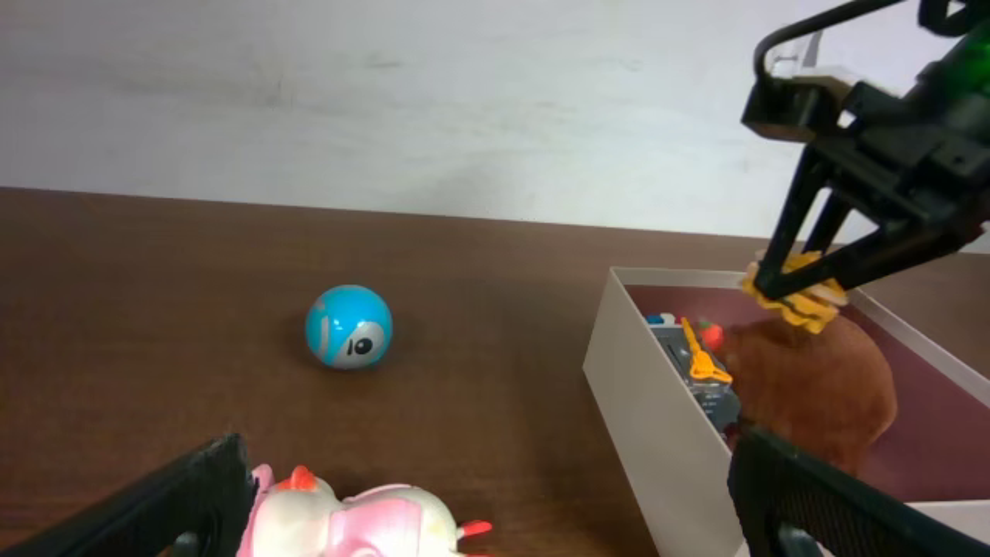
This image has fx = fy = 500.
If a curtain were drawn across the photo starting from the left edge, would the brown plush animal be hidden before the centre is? no
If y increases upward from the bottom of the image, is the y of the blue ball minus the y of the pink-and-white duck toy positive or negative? positive
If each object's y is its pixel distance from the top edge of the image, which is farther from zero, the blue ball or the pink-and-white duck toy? the pink-and-white duck toy
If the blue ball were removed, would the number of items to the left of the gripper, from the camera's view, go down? yes
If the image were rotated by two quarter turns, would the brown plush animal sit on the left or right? left
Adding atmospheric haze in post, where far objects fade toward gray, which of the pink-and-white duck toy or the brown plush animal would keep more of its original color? the pink-and-white duck toy
